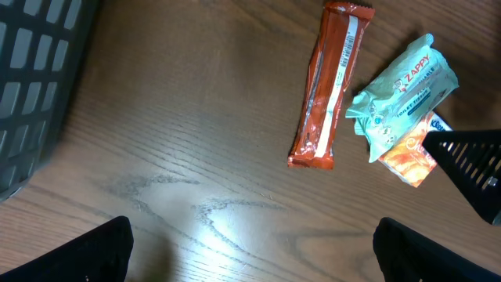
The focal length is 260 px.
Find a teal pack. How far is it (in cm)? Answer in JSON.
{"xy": [416, 82], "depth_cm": 25.2}
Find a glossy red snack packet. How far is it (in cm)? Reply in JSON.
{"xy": [347, 16], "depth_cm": 25.3}
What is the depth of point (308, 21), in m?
0.27
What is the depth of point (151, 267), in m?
0.31
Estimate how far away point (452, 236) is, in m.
0.33
